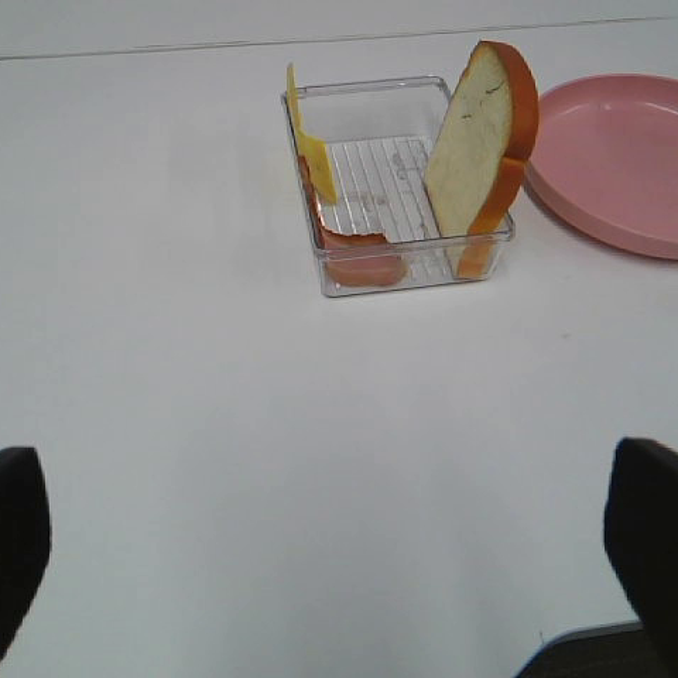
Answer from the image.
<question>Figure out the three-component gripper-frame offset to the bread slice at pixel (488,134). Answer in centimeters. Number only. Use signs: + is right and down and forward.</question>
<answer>+10.7, -1.8, +34.7</answer>
